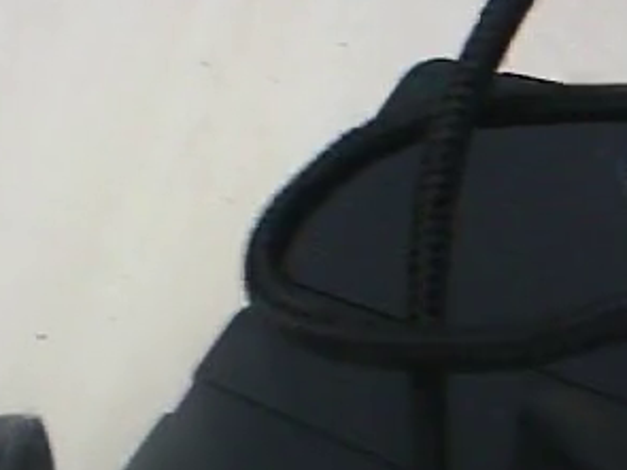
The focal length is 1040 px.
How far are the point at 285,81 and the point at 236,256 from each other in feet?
0.30

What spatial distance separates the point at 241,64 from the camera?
0.45m

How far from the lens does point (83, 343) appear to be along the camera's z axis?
0.37 meters

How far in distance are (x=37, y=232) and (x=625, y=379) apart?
0.25 meters

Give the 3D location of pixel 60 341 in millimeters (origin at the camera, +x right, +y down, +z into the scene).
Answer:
(-92, 39, 376)

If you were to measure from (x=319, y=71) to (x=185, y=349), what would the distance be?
138 millimetres

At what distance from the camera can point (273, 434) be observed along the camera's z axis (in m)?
0.26

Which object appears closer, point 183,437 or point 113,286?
point 183,437

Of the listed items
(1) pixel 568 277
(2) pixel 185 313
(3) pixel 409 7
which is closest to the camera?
(1) pixel 568 277

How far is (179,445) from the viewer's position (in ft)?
0.88

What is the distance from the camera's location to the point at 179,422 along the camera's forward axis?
0.27 meters

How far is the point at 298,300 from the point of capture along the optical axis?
28.3cm

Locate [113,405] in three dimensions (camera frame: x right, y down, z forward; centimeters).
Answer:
(-6.8, 5.8, 35.3)

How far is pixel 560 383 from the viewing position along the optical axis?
0.25 m

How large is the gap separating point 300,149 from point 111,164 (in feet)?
0.27

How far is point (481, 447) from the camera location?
0.805 feet

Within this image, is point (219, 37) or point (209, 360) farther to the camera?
point (219, 37)

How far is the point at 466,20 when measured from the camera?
0.43 m

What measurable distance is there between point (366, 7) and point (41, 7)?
0.17 m

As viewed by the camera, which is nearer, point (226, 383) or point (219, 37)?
point (226, 383)

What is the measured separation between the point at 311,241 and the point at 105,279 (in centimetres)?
12.0

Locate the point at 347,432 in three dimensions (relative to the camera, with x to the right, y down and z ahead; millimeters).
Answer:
(8, 49, 257)

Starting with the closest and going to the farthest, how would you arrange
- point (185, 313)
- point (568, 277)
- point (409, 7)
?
1. point (568, 277)
2. point (185, 313)
3. point (409, 7)
